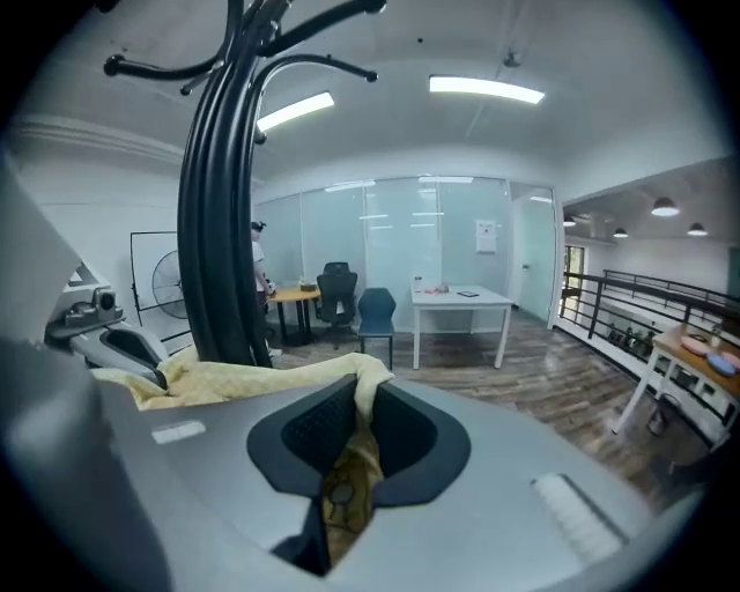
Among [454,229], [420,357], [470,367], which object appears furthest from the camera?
[454,229]

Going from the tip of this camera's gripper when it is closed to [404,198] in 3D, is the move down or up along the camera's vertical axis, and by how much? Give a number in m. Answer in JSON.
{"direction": "up", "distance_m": 1.388}

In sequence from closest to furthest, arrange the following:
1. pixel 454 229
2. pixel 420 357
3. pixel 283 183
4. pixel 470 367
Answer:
pixel 470 367 → pixel 420 357 → pixel 454 229 → pixel 283 183

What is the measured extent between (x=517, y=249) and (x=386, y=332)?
234.2 cm

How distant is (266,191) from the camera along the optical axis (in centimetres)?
271.3

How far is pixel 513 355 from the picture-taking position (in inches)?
65.12

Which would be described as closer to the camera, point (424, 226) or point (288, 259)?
point (424, 226)

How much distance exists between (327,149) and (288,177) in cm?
83.3

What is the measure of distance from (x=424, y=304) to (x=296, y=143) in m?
3.366

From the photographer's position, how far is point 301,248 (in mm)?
2788

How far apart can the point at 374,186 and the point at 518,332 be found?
123.86 inches

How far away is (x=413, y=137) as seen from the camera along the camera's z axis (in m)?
2.057

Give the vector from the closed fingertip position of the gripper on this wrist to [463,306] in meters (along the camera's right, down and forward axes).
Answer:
(0.879, 0.090, 1.365)

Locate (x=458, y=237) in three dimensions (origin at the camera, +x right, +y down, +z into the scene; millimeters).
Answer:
(1276, -753, 2230)

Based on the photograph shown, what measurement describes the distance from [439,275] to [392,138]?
2.207 m

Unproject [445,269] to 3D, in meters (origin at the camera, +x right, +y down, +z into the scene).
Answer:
(1.113, -0.303, 2.349)

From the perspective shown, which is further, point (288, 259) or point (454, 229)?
point (288, 259)

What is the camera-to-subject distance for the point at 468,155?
6.369 feet

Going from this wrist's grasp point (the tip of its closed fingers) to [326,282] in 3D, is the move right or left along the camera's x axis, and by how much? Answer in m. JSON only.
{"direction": "left", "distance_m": 0.487}

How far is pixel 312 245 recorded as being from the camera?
2.738m

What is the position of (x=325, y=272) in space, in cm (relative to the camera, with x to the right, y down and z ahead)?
(-51.6, -23.5, 211.4)

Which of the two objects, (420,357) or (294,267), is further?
(294,267)

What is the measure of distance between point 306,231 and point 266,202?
1.089 m

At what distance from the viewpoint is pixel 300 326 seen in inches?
92.91

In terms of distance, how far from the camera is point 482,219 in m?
2.102

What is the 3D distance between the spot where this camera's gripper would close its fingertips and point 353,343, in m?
2.359

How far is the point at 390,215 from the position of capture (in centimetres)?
239.9
